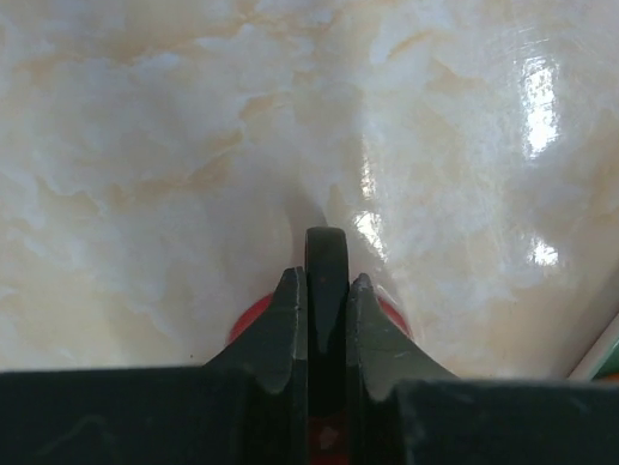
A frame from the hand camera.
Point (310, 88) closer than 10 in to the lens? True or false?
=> True.
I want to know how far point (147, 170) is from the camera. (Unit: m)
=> 0.177 m.
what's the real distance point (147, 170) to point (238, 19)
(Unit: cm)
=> 6.4 cm.
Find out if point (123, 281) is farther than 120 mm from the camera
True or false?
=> True.
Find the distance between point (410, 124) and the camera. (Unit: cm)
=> 17.0 cm.
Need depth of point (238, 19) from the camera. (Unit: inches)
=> 6.1 in.
